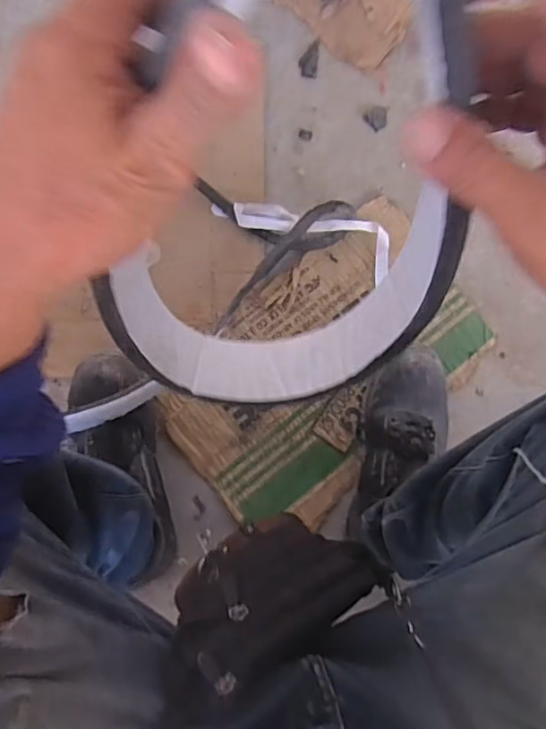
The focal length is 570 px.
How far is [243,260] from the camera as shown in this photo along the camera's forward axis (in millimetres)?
772

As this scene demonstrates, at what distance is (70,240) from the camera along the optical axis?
0.674ft

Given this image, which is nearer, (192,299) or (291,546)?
(291,546)

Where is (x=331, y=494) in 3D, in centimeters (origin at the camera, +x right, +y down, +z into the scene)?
(7.7, 17.2, 75.5)

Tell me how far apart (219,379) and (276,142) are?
0.50m

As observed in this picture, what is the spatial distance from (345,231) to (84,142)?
23.70 inches

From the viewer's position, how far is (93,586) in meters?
0.37

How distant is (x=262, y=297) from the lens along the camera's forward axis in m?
0.76

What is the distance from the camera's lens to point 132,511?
527 millimetres

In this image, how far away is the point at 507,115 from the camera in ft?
0.95

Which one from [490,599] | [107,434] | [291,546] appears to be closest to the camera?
[490,599]

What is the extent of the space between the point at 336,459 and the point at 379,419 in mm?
89

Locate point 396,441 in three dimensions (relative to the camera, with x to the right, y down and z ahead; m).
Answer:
(0.143, 0.090, 0.663)

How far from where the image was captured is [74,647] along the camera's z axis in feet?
1.09

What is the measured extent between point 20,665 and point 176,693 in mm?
110

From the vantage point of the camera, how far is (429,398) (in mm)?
705

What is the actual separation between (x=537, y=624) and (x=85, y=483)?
361 mm

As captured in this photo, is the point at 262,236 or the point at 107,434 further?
the point at 262,236

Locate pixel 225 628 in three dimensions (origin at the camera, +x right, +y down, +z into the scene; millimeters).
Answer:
(-32, 178, 387)

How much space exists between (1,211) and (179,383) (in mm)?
195

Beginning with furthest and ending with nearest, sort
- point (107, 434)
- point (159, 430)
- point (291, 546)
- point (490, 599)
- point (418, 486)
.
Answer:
point (159, 430) > point (107, 434) > point (418, 486) > point (291, 546) > point (490, 599)

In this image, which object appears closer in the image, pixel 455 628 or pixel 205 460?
pixel 455 628

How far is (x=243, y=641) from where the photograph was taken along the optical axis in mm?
375
